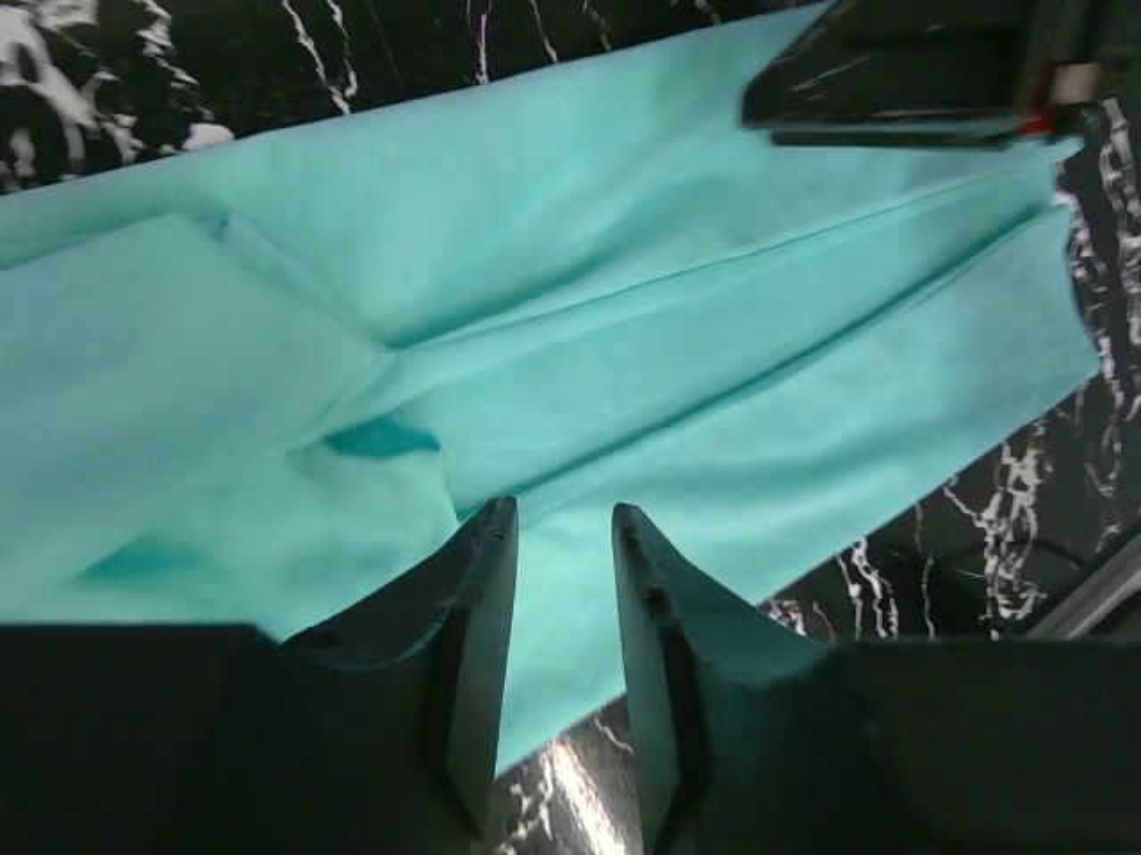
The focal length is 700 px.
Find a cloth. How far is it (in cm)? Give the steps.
Position in the image: (560, 289)
Opposite edges: (465, 91), (609, 697)
Apparent size = sqrt((609 - 465)^2 + (697 - 91)^2) = 623 px
True size: about 23.8 cm
Depth = focal length * true size / apparent size = 700 * 23.8 / 623 = 26.7 cm
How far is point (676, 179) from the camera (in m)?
0.266
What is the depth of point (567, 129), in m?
0.244
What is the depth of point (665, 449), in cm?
28.2
